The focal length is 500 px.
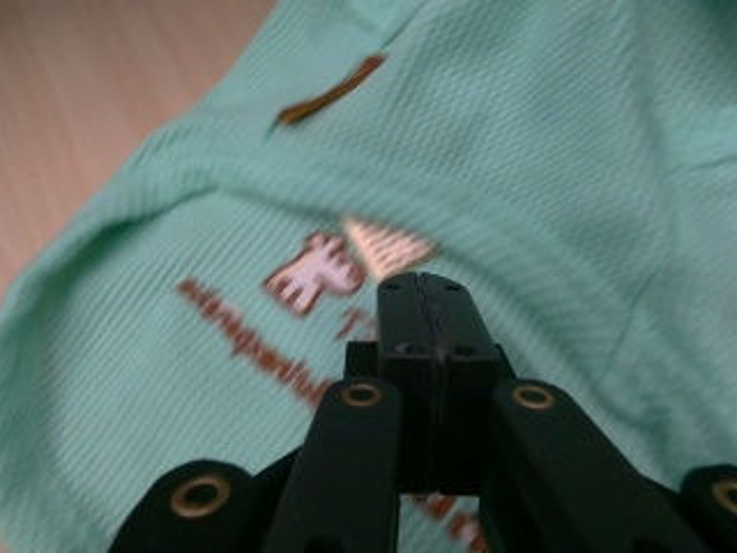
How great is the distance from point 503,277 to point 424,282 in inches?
0.68

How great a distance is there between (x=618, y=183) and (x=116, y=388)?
0.425 ft

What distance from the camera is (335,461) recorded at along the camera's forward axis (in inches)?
2.23

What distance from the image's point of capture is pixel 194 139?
151 millimetres

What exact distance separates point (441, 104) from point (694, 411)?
0.309 feet

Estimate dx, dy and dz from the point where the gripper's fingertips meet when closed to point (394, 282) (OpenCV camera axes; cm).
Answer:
(-0.4, -0.5, -1.5)

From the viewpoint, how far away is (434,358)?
73 millimetres

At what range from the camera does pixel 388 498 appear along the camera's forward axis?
0.051m

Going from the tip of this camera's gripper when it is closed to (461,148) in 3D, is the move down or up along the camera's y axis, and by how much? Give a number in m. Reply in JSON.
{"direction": "up", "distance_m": 0.039}

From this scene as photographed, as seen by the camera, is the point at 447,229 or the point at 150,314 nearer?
the point at 447,229

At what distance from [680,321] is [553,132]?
5.4 centimetres

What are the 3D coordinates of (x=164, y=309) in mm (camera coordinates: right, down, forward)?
(-54, 9, 132)

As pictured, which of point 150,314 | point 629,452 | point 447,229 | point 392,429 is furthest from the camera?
point 150,314

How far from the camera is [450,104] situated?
13.6 cm

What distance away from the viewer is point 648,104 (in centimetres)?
13.4

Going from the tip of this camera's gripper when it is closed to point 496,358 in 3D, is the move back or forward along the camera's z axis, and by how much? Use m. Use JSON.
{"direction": "back", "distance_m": 0.041}

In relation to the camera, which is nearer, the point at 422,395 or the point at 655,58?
the point at 422,395

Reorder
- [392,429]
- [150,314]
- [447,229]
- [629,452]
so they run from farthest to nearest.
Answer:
[150,314] → [447,229] → [629,452] → [392,429]

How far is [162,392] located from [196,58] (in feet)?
0.383

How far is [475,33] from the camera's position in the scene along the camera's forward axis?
0.150m

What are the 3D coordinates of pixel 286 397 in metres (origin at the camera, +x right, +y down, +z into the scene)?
(-0.019, 0.029, 0.119)

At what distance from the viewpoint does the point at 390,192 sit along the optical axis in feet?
0.388

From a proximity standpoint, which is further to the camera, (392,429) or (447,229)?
(447,229)

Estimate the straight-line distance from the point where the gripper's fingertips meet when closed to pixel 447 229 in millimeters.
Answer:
19

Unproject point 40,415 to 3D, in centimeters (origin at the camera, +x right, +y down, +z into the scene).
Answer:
(-8.1, 3.5, 12.3)

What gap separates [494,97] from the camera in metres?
0.136

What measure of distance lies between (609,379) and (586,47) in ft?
0.335
